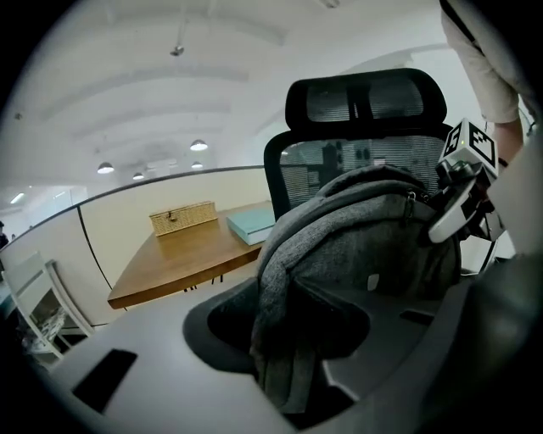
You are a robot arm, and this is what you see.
Check which of the spot at pixel (209, 246) and the spot at pixel (380, 141) is farther from the camera.
A. the spot at pixel (380, 141) B. the spot at pixel (209, 246)
Answer: B. the spot at pixel (209, 246)
Seen from the camera, which is farther off, the spot at pixel (284, 252) or the spot at pixel (228, 298)?
A. the spot at pixel (284, 252) B. the spot at pixel (228, 298)
Answer: A. the spot at pixel (284, 252)
Which is nearer to the camera, would you say: the spot at pixel (193, 255) or the spot at pixel (262, 319)?
A. the spot at pixel (262, 319) B. the spot at pixel (193, 255)
Answer: A. the spot at pixel (262, 319)
Estimate how far from the lens the spot at pixel (322, 169) is.
A. 17.5 cm B. 48.0 cm C. 79.5 cm D. 29.0 cm
Answer: D. 29.0 cm
